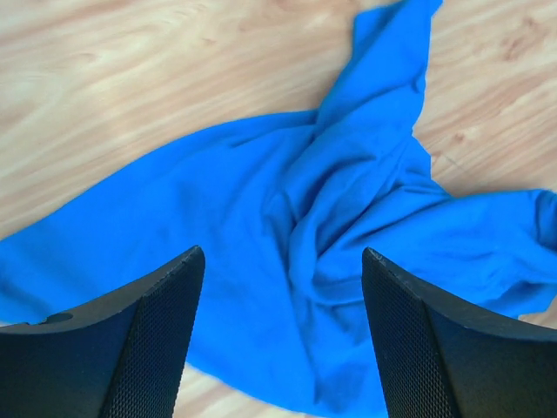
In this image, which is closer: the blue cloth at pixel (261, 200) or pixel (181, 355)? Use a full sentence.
Of the blue cloth at pixel (261, 200) and pixel (181, 355), nearest the camera position is pixel (181, 355).

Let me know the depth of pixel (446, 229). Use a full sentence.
Along the camera's viewing axis, pixel (446, 229) is 11.1 in out.

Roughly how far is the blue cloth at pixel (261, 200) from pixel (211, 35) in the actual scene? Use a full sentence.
The vector from the blue cloth at pixel (261, 200) to pixel (211, 35) has a length of 5.5 in.

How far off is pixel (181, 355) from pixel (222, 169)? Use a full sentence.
A string stretched from pixel (222, 169) to pixel (181, 355) would measure 7.0 in.

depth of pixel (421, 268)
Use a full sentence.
The camera is separated from pixel (421, 268) by 11.2 in.

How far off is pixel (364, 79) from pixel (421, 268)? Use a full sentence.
distance from pixel (421, 268) to pixel (364, 79) is roughly 6.4 in

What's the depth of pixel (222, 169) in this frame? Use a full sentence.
The camera is separated from pixel (222, 169) by 10.8 in.

